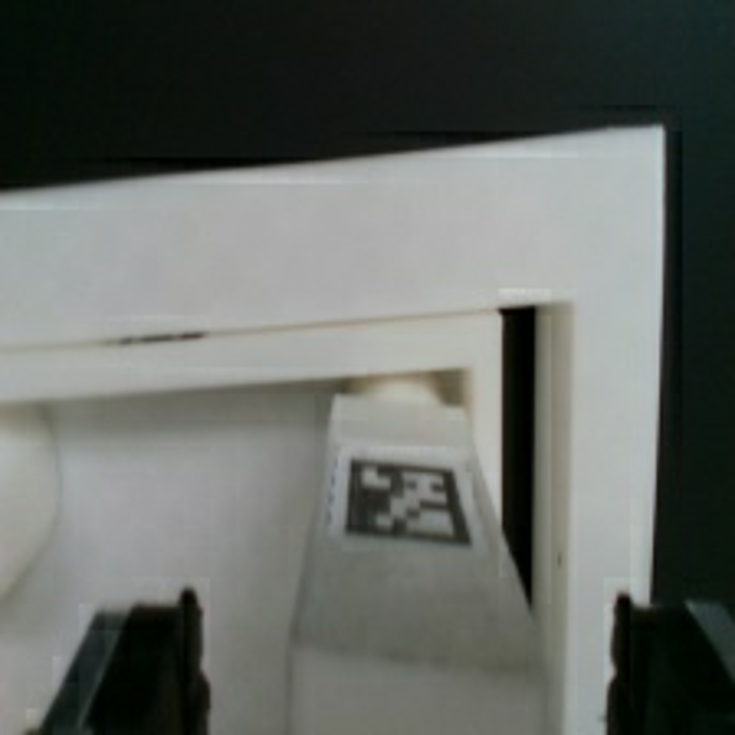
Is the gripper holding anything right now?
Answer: No, the jaws are open and not visibly gripping anything.
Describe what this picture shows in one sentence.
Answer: A close view from above of a white frame on a dark surface, with a tapered white piece carrying a square black-and-white marker inside it and dark gripper jaws at the bottom corners.
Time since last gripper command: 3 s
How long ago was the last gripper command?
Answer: The last gripper command was 3 s ago.
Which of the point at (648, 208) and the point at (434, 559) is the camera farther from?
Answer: point at (648, 208)
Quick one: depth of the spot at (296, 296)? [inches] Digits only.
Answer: 4.5
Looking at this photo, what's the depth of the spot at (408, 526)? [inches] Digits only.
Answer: 3.2
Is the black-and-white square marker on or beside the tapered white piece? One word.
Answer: On
